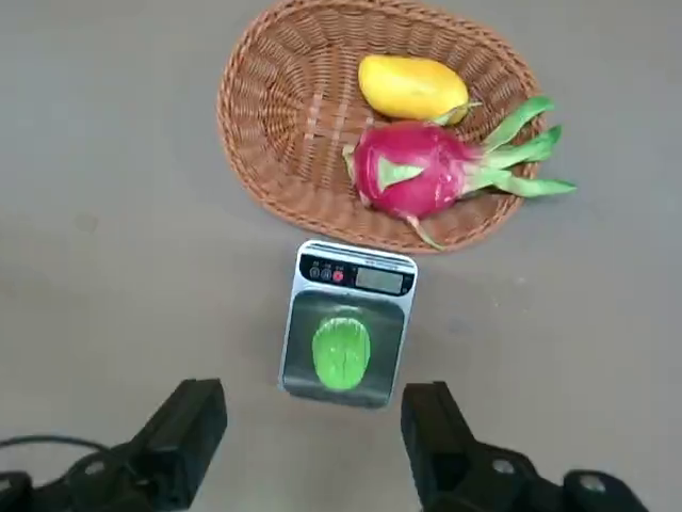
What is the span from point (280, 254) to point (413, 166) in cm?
22.2

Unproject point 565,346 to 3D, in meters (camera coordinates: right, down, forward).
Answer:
(0.287, 0.111, 0.531)

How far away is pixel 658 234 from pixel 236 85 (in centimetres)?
52.9

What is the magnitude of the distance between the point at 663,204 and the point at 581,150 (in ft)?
0.400

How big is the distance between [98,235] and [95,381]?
0.202 meters

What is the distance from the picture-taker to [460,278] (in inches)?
20.50

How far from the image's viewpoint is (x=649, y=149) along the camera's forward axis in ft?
1.597

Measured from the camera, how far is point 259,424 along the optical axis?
0.562 metres

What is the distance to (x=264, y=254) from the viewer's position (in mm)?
524

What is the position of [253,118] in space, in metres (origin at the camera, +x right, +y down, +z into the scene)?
(-0.105, -0.163, 0.474)

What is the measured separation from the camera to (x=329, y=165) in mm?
492

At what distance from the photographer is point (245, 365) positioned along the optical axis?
0.549 meters

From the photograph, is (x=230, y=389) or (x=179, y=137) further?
(x=230, y=389)

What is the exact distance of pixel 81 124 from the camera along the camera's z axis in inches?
19.89

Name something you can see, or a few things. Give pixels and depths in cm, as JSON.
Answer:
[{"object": "yellow-orange fruit", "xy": [410, 85], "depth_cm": 41.8}, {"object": "pink dragon fruit", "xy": [417, 170], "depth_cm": 36.9}, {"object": "woven basket", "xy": [249, 140], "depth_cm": 46.9}, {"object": "white electronic scale", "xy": [358, 278], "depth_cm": 50.4}, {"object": "green apple", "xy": [341, 350], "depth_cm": 43.8}]

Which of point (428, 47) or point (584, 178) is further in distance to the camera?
point (584, 178)

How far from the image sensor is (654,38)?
0.467 m

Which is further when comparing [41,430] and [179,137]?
[41,430]
